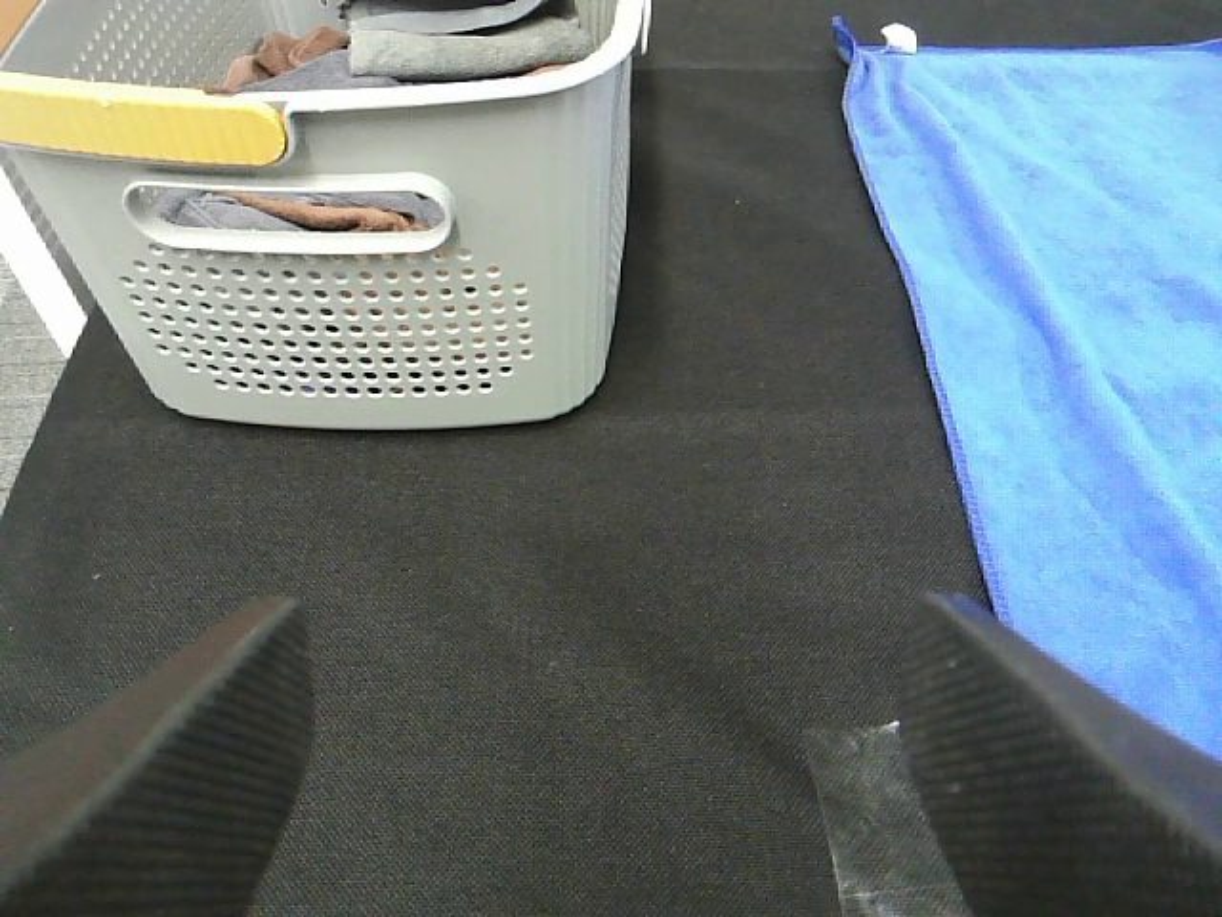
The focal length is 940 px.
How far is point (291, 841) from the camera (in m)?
0.339
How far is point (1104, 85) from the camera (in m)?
0.657
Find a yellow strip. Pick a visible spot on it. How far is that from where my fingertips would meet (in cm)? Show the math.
Where the fingertips would meet: pixel (606, 664), depth ≈ 12.1 cm
Yellow strip: pixel (142, 119), depth ≈ 31.5 cm
Ahead = object depth - fingertip depth = 31.5 - 12.1 = 19.4 cm
Right of the fingertips ≈ -15.4 cm
Down from the fingertips ≈ -13.0 cm
Straight-line distance = √(ahead² + right² + down²) = √(19.4² + (-15.4)² + (-13.0)²) = 28.0 cm
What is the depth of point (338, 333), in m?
0.403
